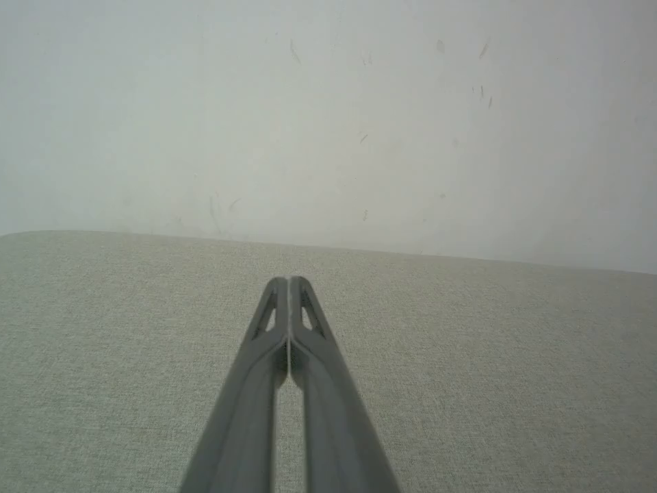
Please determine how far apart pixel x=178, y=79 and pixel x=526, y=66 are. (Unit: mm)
482 millimeters
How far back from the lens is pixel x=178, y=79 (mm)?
433 millimeters
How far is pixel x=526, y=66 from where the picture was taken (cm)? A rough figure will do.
48 centimeters
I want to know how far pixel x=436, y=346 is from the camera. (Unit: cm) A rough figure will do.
29 centimeters
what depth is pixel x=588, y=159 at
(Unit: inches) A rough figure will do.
23 inches
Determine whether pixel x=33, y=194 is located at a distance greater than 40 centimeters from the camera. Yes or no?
yes
